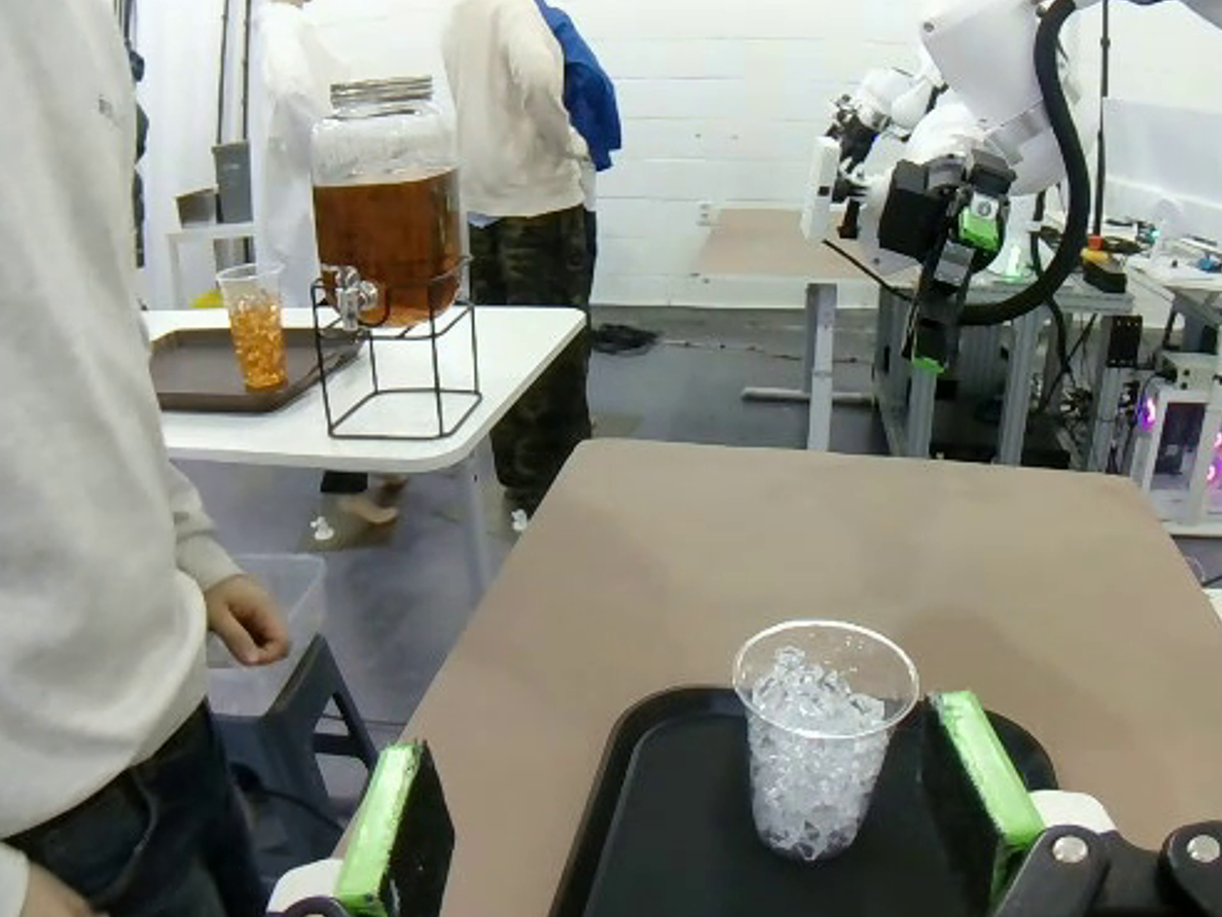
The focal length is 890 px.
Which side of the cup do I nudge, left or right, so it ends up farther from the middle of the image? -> left
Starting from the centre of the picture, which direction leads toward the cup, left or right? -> right
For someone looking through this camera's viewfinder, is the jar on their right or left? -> left
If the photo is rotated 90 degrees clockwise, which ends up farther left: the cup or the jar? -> the cup
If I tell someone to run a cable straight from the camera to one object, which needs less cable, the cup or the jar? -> the cup
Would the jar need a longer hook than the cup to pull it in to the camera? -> yes
